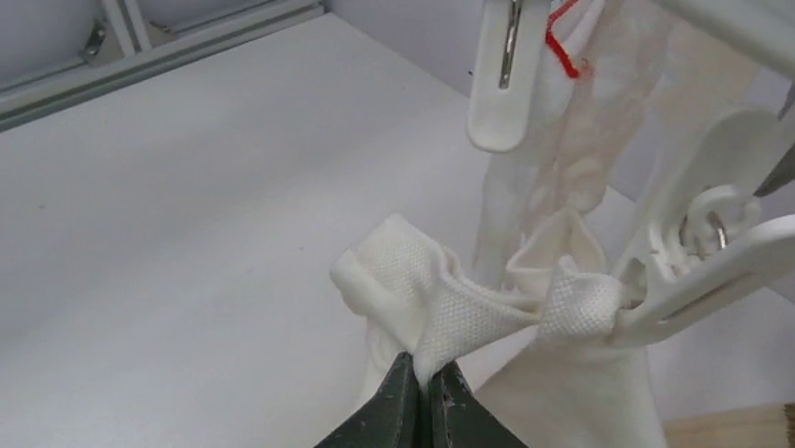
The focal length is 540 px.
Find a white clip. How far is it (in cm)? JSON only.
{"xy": [515, 11], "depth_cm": 12.3}
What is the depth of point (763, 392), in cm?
55.7
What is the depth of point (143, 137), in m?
0.651
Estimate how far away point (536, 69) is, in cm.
12.8
